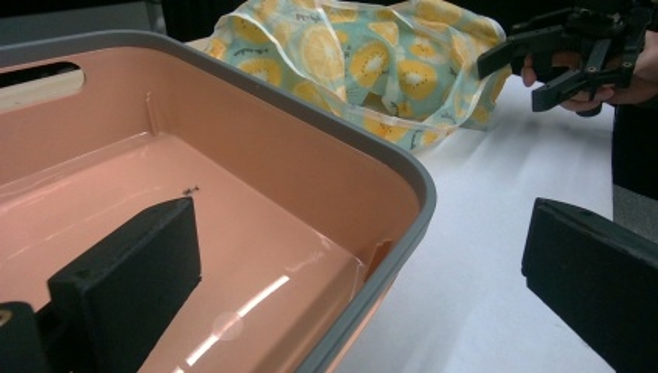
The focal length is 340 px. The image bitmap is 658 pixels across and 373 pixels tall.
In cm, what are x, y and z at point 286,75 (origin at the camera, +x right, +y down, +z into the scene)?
(-3.7, -9.6, 29.0)

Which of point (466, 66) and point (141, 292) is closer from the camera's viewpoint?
point (141, 292)

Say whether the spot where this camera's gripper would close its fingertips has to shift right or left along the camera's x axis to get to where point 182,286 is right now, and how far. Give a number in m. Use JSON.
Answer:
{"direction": "left", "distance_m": 0.044}

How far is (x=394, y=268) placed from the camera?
12.2 centimetres

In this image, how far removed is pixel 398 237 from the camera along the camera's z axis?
190 millimetres

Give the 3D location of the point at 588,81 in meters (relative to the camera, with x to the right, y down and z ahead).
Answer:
(0.227, -0.092, 0.292)

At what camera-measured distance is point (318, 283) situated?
21.5 cm

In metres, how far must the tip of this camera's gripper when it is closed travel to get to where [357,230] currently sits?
0.108

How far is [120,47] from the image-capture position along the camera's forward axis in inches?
10.03

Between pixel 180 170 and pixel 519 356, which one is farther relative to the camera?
pixel 180 170

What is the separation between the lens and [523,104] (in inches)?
17.70

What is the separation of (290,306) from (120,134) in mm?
210

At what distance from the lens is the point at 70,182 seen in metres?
0.252

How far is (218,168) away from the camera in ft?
0.923

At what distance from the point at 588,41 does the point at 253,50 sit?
0.313 metres

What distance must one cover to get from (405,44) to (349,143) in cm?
21.8

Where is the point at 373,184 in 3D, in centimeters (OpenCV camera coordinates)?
(2.5, -0.2, 19.2)

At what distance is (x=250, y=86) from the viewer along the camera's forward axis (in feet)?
0.723

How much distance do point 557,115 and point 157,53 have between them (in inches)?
18.46

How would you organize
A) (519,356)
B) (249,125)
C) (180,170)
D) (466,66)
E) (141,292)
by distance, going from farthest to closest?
(466,66)
(180,170)
(249,125)
(519,356)
(141,292)

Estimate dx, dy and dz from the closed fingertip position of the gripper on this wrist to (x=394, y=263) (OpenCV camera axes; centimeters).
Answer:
(1.4, 2.0, 0.9)

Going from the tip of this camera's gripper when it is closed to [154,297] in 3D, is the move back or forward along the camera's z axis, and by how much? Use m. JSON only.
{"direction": "back", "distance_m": 0.044}

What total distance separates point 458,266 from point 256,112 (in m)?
0.176

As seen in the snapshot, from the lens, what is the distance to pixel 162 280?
0.232ft

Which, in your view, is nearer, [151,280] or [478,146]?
[151,280]

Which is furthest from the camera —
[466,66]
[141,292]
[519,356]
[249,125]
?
[466,66]

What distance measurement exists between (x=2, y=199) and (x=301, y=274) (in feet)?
0.704
